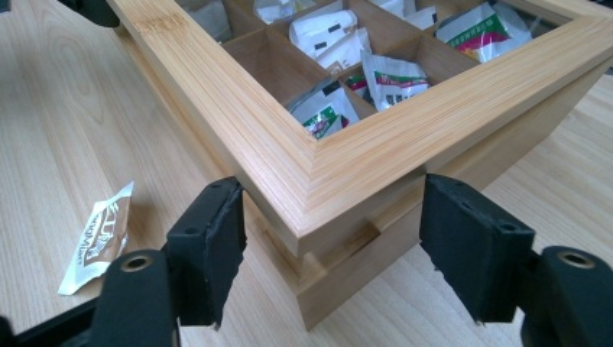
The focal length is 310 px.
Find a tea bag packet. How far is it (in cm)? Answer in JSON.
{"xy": [103, 240], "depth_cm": 18.2}
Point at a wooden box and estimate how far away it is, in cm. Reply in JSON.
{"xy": [333, 187], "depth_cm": 8.2}
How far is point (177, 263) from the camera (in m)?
0.067
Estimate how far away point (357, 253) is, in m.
0.104
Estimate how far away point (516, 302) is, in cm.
6.8
